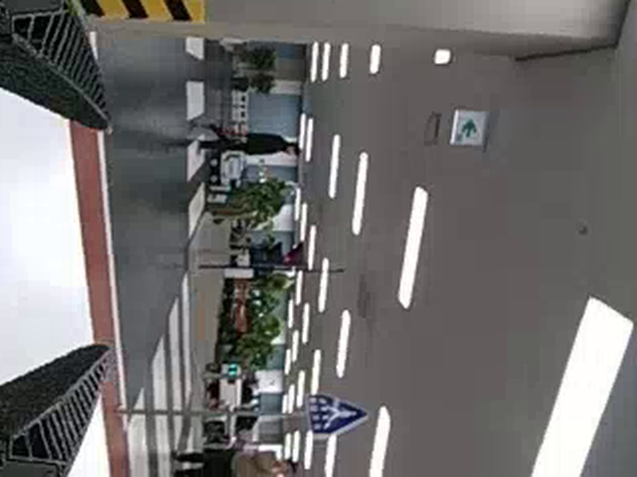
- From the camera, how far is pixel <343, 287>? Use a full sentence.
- The z-distance from the camera to pixel <343, 287> is 25.8 ft.
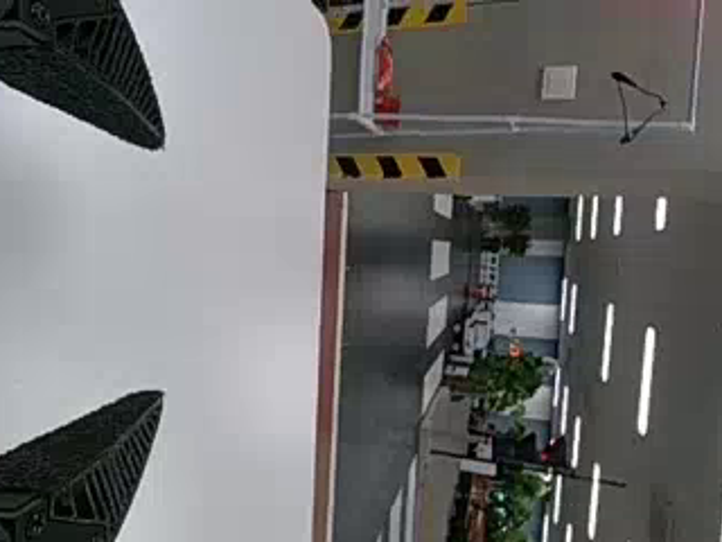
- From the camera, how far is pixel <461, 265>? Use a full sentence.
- The z-distance from the camera to pixel <461, 265> is 33.1 ft.
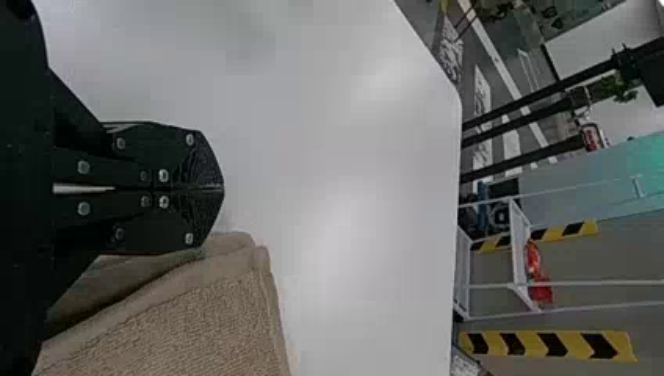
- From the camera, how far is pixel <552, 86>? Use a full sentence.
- The z-distance from the camera to pixel <552, 86> is 5.5 ft.
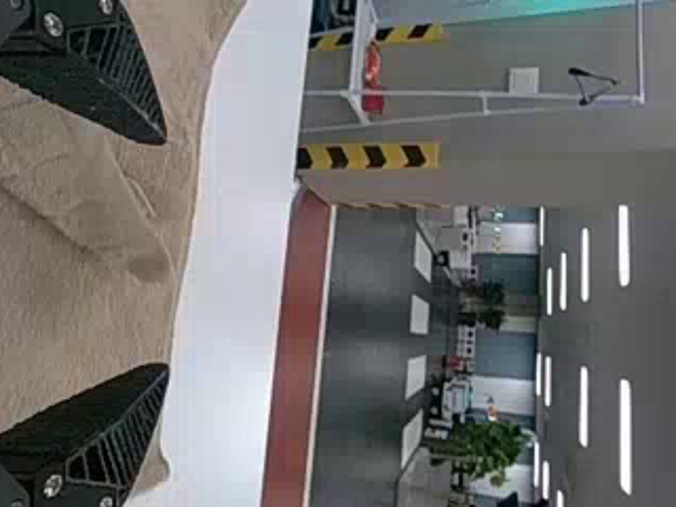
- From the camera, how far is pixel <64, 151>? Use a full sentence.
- The z-distance from the camera to pixel <64, 151> is 0.8 ft.
